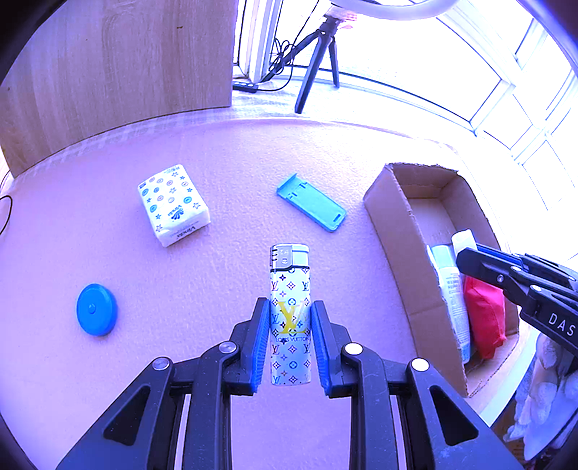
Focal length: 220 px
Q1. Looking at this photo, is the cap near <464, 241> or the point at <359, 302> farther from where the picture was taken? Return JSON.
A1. {"answer": "point at <359, 302>"}

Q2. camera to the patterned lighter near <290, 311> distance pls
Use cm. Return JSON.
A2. {"answer_cm": 11.4}

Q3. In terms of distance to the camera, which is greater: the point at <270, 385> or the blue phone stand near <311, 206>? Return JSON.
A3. {"answer": "blue phone stand near <311, 206>"}

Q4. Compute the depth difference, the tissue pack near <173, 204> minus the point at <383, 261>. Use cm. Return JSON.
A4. {"answer_cm": -4.9}

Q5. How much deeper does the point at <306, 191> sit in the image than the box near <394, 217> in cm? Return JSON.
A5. {"answer_cm": 3.9}

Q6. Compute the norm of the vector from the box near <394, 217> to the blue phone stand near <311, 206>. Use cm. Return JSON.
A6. {"answer_cm": 8.8}

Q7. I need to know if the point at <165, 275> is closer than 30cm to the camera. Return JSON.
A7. {"answer": true}

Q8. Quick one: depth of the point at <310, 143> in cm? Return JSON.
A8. {"answer_cm": 28.9}

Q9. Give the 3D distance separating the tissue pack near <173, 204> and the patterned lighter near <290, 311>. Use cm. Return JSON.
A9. {"answer_cm": 14.4}

